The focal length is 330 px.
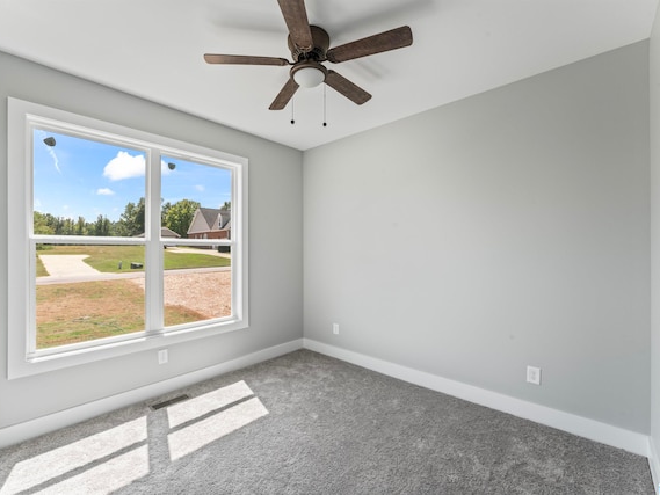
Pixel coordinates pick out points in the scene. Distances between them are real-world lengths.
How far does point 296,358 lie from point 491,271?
2273mm

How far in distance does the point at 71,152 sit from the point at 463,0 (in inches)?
112

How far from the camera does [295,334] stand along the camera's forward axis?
13.4 ft

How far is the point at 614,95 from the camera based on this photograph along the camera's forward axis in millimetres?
2209

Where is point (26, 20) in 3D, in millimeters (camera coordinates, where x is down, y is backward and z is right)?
(-1312, -1812, -1757)

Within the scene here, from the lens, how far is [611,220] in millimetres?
2220

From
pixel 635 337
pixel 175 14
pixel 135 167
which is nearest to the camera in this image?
pixel 175 14

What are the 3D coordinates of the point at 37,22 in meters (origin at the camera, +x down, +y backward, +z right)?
(-1.31, -1.83, -1.71)

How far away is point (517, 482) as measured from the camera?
187 cm

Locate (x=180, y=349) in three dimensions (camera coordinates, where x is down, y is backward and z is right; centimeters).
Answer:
(95, -298, -140)

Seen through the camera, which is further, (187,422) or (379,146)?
(379,146)

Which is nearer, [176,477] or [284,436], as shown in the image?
[176,477]

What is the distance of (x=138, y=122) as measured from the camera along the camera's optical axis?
2.72 meters

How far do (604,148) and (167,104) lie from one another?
3388 millimetres

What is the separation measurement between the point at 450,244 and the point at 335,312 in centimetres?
157

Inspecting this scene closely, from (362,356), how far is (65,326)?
8.87 ft

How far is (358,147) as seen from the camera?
3.61 meters

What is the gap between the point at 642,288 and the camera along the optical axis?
2.13m

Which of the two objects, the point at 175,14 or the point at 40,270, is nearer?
the point at 175,14

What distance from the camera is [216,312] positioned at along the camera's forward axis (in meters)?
3.40

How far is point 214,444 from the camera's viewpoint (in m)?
2.14

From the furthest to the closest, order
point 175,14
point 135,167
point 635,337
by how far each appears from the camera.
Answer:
point 135,167
point 635,337
point 175,14

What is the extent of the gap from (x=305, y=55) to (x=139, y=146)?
5.92 ft
